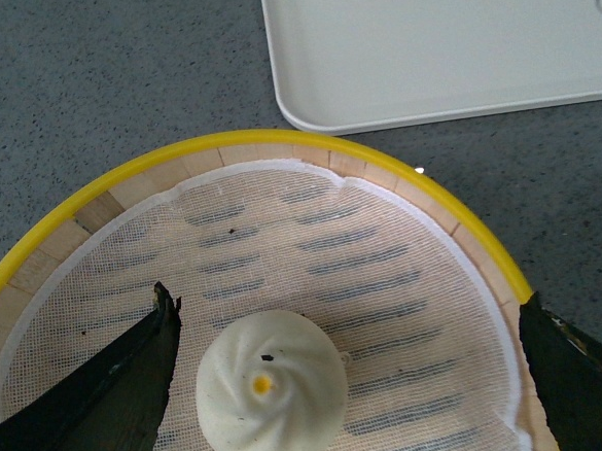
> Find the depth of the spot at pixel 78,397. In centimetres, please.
6.7
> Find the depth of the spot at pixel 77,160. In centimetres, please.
25.9
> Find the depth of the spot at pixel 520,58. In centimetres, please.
29.1
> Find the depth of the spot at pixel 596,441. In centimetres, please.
7.5
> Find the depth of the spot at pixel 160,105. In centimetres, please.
27.6
